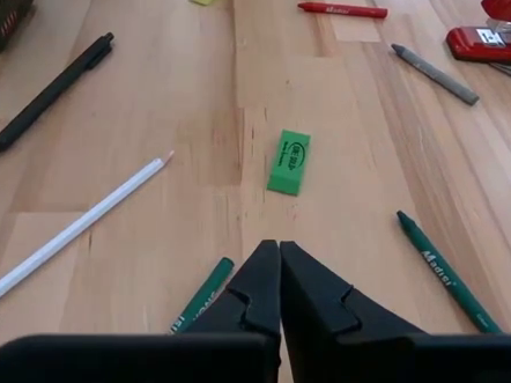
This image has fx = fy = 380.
Input: If a laser dot intended for the green eraser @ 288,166 fell on the green pen @ 475,311, would the dot be off to the left or right of where it should be?
Output: Right
Input: Using top-left origin pixel coordinates, which of the grey pen @ 460,90 or the green pen @ 475,311 has the minimum vertical coordinate?
Output: The grey pen
Input: Does the left side of the frame lie nearer to the black pen @ 88,60 than the right side does?
Output: Yes
Input: Would the black pen @ 88,60 lead if the green pen @ 475,311 and the black pen @ 88,60 got reeled in toward the camera together?
Output: No
Input: If we cropped this photo down to only its right half, would the grey pen @ 460,90 still be in it?
Output: Yes
Input: Viewing this photo upside down, on which side of the black pen @ 88,60 does the green eraser appear: right or left?
Output: Left
